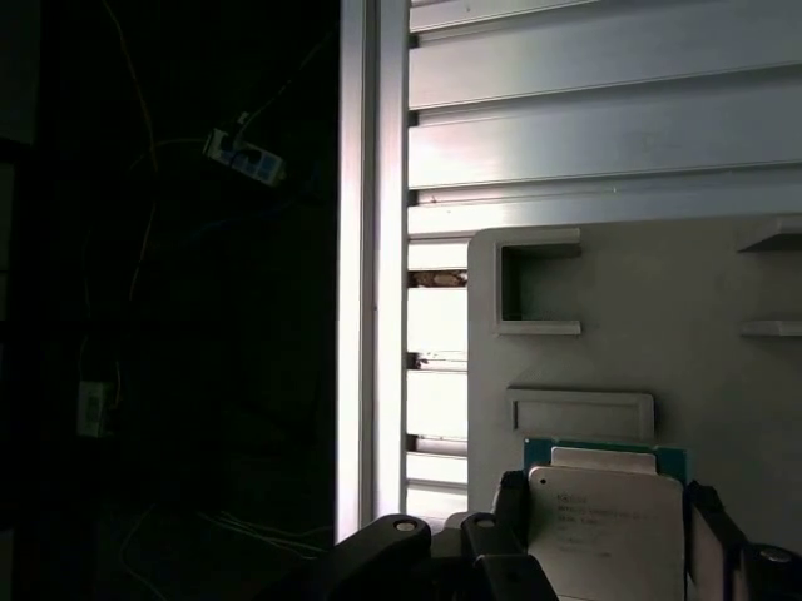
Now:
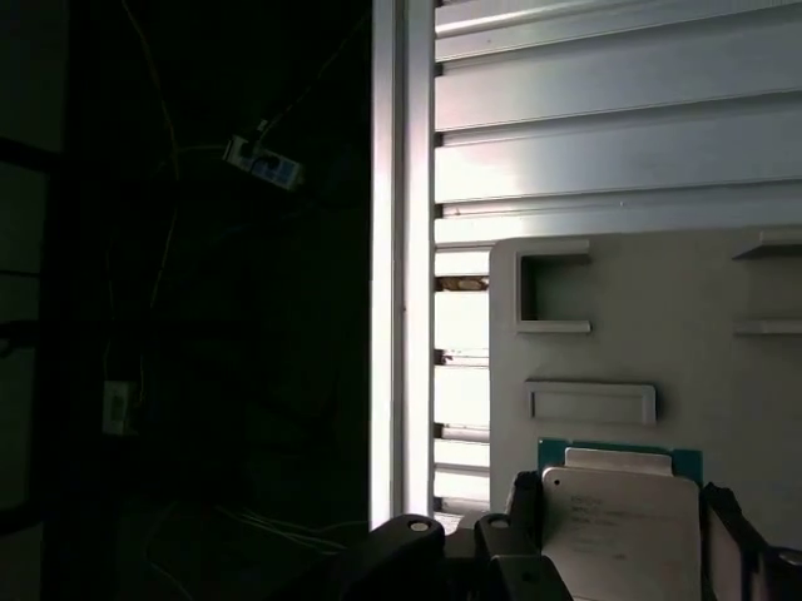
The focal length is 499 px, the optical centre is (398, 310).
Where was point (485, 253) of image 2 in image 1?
[463, 245]
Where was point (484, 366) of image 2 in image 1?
[462, 371]
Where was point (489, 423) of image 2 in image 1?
[467, 435]
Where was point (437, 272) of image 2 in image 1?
[411, 266]
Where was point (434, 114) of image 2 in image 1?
[407, 90]
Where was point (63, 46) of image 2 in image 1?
[34, 34]
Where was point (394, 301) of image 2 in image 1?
[362, 298]
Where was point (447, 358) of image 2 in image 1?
[423, 362]
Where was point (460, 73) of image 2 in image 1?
[437, 45]
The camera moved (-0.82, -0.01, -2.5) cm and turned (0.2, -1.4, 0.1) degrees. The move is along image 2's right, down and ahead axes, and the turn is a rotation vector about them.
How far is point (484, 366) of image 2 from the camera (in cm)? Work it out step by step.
Same point in image 1: (462, 371)
Lens distortion: small
Corrected for the turn = (462, 371) rotated by (-0.2, 1.4, -0.1) degrees = (475, 373)
Parallax in x = 475 - 484 = -9 px, too small to triangulate
Depth by eye ≈ 23.6 cm
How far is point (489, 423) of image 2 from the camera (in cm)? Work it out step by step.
Same point in image 1: (467, 435)
Lens distortion: small
Corrected for the turn = (467, 435) rotated by (-0.2, 1.4, -0.1) degrees = (480, 437)
Parallax in y = 437 - 423 = 14 px
Pixels from centre = 437 - 310 = 127 px
Depth = (focal length × move down - pixels from centre × move ahead) / parallax = (499 × (-0.01) - 127 × (-2.5)) / 14 = (-4.99 - (-317.5)) / 14 = 312.51 / 14 = 22.3 cm
